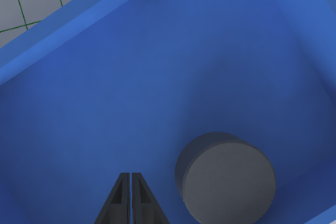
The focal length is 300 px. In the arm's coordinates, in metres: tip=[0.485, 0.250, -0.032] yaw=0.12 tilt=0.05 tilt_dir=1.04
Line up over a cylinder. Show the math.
Cylinder: pixel (224, 181)
Where the gripper would land: (128, 163)
Offset right in the image ≈ 0.041 m
Offset up in the image ≈ -0.003 m
Image right, in the arm's axes = (cos(yaw), sin(yaw)) = (cos(0.12), sin(0.12)) = (0.993, 0.120)
Image up, in the arm's axes = (-sin(yaw), cos(yaw)) = (-0.120, 0.993)
Move = offset right × image right + offset up × image up = 0.041 × (0.993, 0.120) + (-0.003) × (-0.120, 0.993) = (0.041, 0.002) m
Target = tip + move = (0.485, 0.250) + (0.041, 0.002) = (0.526, 0.252) m
Length of the move = √(0.041² + 0.002²) = 0.041 m
Lined up before the move (within 0.02 m)? 0.041 ≥ 0.02, so no
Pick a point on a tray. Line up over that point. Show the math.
Tray: pixel (156, 88)
Where the gripper would land: (128, 163)
Offset right in the image ≈ 0.013 m
Offset up in the image ≈ 0.037 m
Image right, in the arm's axes = (cos(yaw), sin(yaw)) = (cos(0.12), sin(0.12)) = (0.993, 0.120)
Image up, in the arm's axes = (-sin(yaw), cos(yaw)) = (-0.120, 0.993)
Move = offset right × image right + offset up × image up = 0.013 × (0.993, 0.120) + 0.037 × (-0.120, 0.993) = (0.008, 0.038) m
Target = tip + move = (0.485, 0.250) + (0.008, 0.038) = (0.493, 0.288) m
Length of the move = √(0.008² + 0.038²) = 0.039 m
Lined up before the move (within 0.02 m)? 0.039 ≥ 0.02, so no
